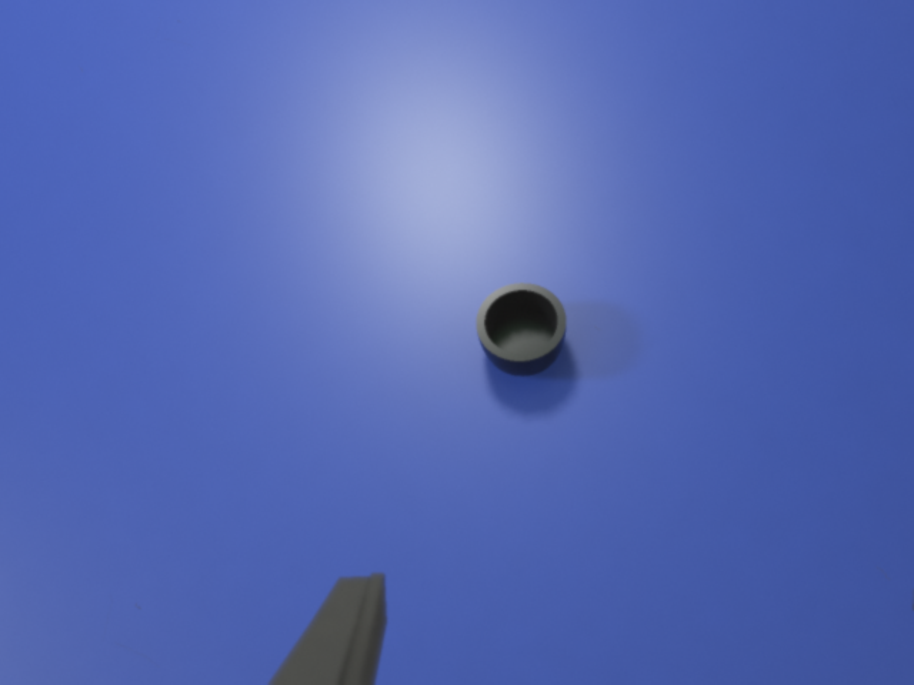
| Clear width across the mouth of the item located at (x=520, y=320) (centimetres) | 3.5 centimeters |
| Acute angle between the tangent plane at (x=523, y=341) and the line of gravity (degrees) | 90 deg |
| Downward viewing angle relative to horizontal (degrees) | 60 deg |
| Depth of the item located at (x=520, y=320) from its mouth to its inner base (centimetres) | 1.7 centimeters |
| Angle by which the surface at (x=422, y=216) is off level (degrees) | 0 deg |
